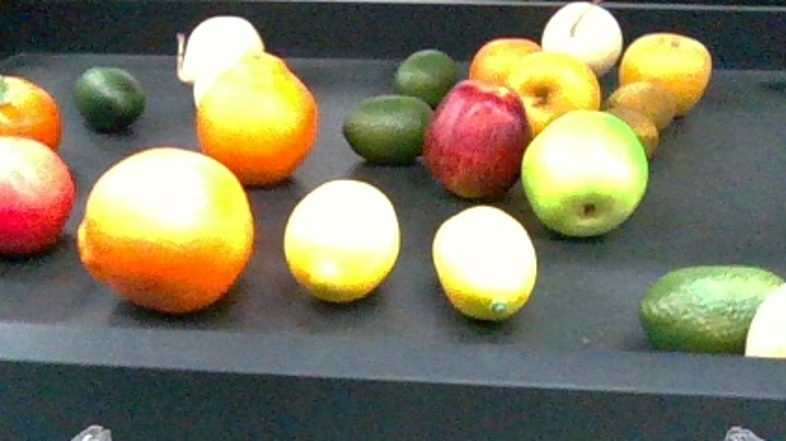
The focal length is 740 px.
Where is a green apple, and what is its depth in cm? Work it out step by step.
Position in the image: (582, 170)
Edge pixels: (535, 213), (635, 133)
Size in the image = sqrt((635 - 535)**2 + (213 - 133)**2) = 128 px
Real size ~ 9.2 cm
Distance from the camera = focal length * real size / size in the image = 740 * 9.2 / 128 = 53.2 cm
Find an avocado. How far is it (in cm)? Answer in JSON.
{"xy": [708, 307], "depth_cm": 37.2}
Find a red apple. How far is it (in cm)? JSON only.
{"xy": [475, 138], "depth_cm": 54.2}
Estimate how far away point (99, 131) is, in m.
0.70
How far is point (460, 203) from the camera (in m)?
0.56
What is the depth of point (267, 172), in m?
0.58
